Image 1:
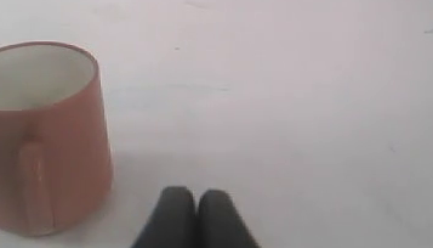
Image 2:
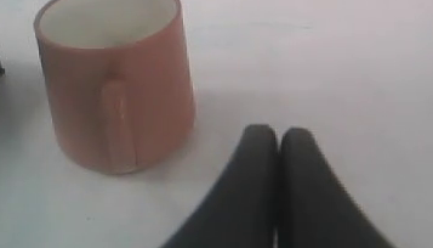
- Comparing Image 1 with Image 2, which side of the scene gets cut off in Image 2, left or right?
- right
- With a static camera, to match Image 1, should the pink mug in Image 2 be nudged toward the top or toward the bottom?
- toward the bottom
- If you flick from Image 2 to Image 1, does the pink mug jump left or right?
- left
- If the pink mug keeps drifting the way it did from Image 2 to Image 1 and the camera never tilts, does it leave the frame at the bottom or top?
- bottom
